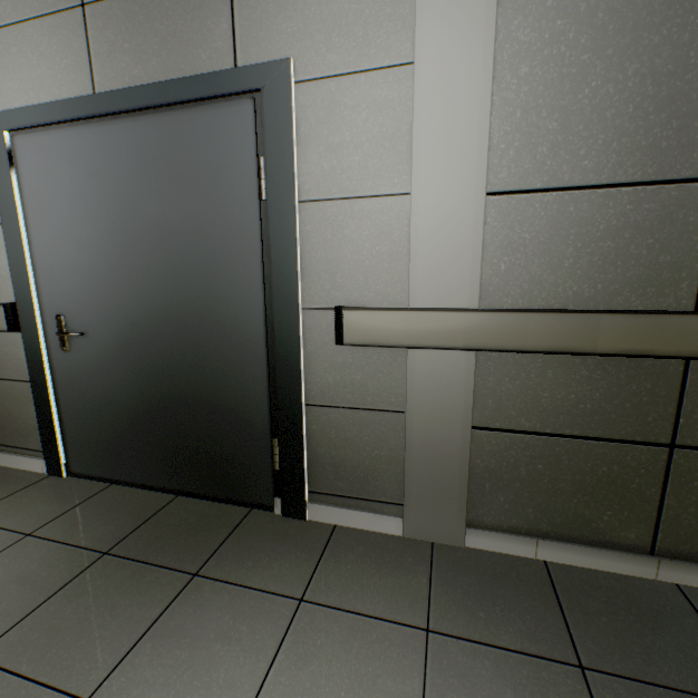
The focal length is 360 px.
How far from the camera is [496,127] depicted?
55.0 inches

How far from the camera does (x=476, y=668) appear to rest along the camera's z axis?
1176mm

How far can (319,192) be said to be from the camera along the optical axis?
162 cm

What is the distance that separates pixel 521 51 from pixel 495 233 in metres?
0.65

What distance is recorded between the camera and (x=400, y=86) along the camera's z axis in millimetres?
1453

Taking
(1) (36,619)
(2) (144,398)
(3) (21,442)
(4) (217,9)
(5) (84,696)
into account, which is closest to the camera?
(5) (84,696)

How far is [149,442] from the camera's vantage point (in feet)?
6.97

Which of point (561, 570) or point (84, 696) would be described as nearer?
point (84, 696)

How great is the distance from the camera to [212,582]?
152cm

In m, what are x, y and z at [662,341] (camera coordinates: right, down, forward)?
(1.17, -0.03, 1.33)

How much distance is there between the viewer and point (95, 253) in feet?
6.49

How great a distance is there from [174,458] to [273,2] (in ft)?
7.56

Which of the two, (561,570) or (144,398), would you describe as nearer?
(561,570)

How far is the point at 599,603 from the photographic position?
1409 mm

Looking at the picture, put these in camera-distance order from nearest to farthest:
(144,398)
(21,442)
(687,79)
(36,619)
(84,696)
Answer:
(84,696) < (687,79) < (36,619) < (144,398) < (21,442)

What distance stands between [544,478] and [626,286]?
871 millimetres

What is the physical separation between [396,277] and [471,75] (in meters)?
0.80

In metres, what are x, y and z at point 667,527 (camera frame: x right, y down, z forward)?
(1.33, 0.75, 1.49)

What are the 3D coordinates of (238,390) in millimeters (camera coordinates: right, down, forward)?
(-591, 222, 1896)

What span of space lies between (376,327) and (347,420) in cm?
51

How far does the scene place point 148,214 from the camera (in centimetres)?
184

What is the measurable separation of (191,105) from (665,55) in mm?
1891

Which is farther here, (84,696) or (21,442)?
(21,442)
